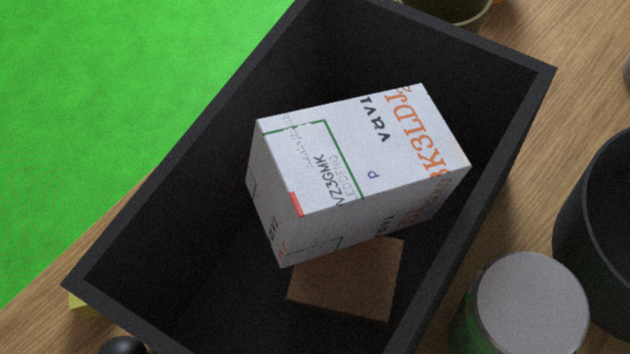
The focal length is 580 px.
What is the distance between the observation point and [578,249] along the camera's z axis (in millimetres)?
451

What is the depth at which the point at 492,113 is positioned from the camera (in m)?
0.473

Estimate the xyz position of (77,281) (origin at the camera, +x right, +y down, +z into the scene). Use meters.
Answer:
(-0.145, 0.064, 0.365)

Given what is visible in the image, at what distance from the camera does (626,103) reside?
580 mm

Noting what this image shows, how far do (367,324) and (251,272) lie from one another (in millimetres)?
115

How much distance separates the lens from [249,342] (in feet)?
1.655

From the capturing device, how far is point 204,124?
408 mm

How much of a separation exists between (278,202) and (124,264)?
0.127 meters

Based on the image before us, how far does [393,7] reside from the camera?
17.39 inches

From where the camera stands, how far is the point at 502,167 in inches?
14.72

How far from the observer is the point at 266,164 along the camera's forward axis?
0.346 metres

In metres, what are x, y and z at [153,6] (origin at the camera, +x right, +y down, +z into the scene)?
(-0.482, -0.509, 1.750)

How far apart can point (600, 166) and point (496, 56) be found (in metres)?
0.168

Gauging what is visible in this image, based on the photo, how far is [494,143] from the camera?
50.7 cm

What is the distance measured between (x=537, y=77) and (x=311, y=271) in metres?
0.228

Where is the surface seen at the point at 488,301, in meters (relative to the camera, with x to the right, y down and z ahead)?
(0.114, 0.081, 0.378)
